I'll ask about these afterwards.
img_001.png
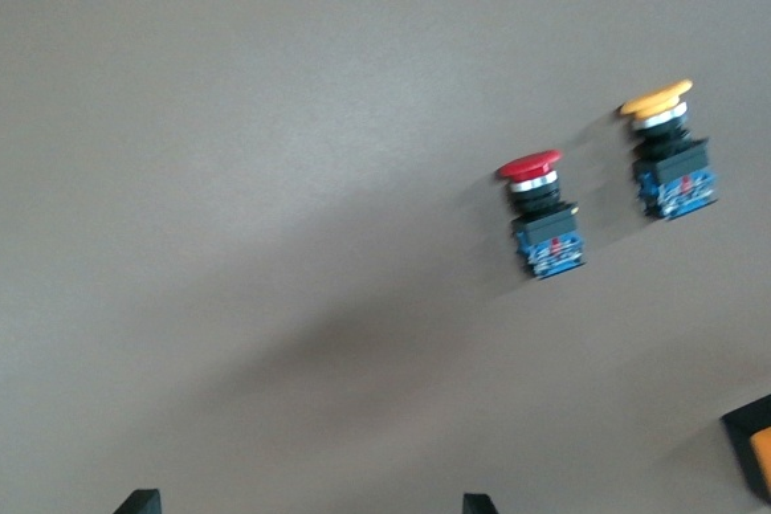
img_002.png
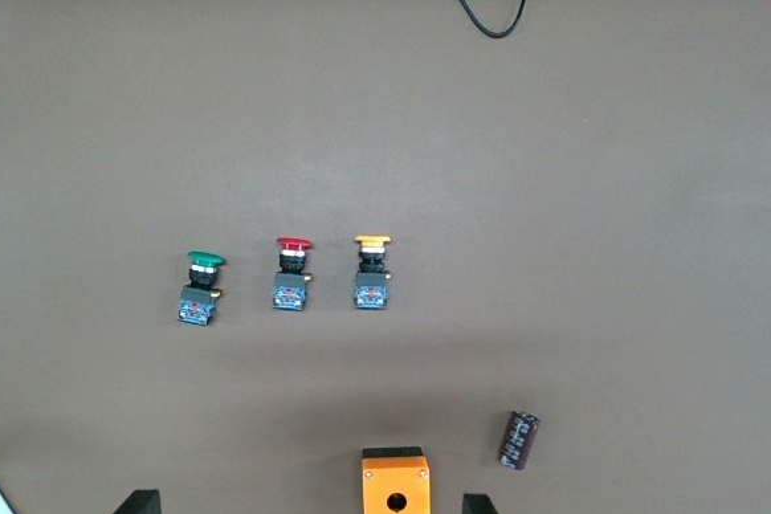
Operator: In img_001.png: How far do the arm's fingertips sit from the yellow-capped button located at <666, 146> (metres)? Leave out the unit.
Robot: 0.31
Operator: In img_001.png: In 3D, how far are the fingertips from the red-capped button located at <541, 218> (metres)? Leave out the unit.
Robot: 0.25
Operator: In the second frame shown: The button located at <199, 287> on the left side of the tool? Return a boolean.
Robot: true
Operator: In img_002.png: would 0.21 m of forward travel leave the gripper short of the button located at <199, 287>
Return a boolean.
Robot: true
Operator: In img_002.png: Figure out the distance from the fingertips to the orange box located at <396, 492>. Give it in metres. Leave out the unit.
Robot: 0.42
